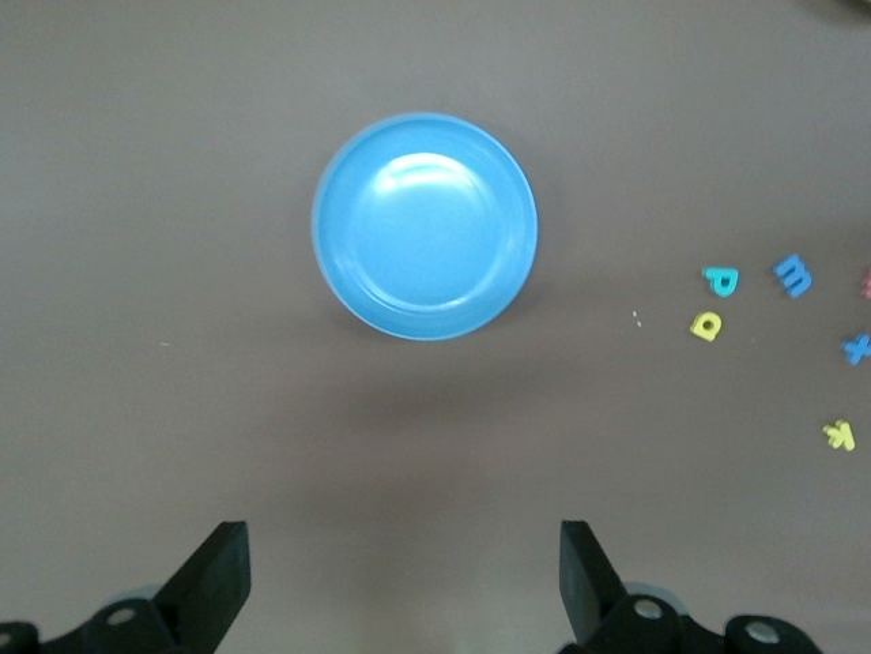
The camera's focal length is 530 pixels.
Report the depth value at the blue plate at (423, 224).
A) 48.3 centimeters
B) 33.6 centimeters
A
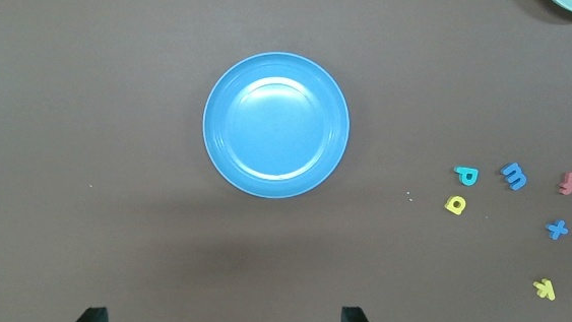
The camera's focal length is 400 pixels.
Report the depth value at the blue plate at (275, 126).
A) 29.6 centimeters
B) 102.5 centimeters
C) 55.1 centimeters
C
